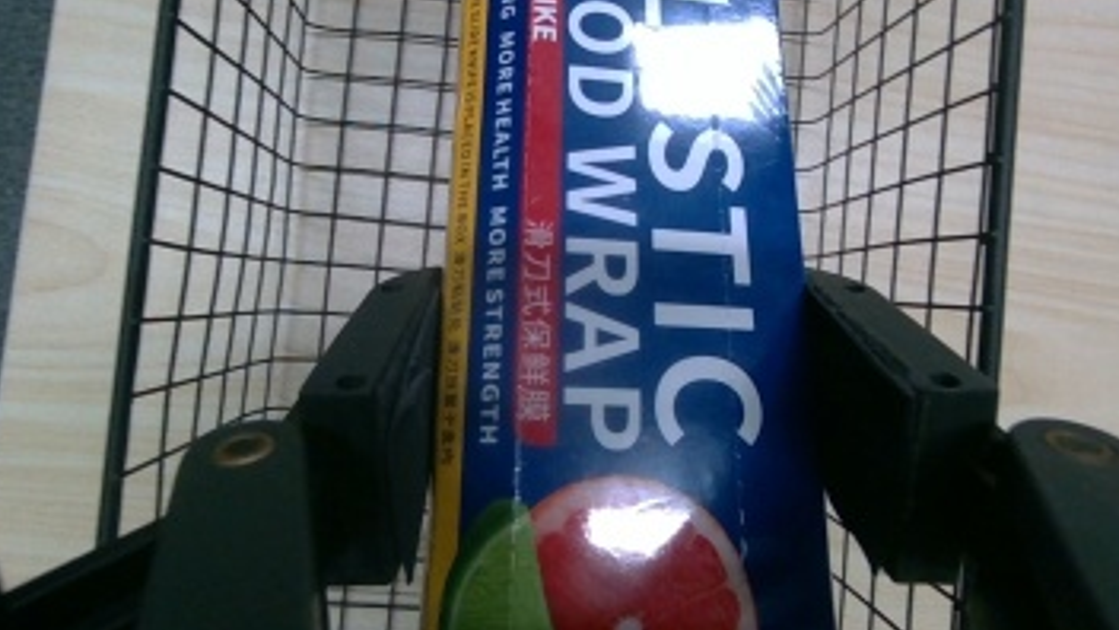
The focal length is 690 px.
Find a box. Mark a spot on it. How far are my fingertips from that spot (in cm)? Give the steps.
Where the fingertips would meet: at (609, 323), depth ≈ 11.4 cm
Box: at (589, 396), depth ≈ 8.1 cm
Forward = object depth − fingertip depth = 8.1 − 11.4 = -3.3 cm
Right of the fingertips ≈ -0.5 cm
Down from the fingertips ≈ 0.7 cm
Total distance = √(forward² + right² + down²) = √((-3.3)² + (-0.5)² + 0.7²) = 3.4 cm
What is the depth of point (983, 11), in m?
0.207
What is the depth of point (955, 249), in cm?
20.5
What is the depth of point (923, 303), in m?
0.198
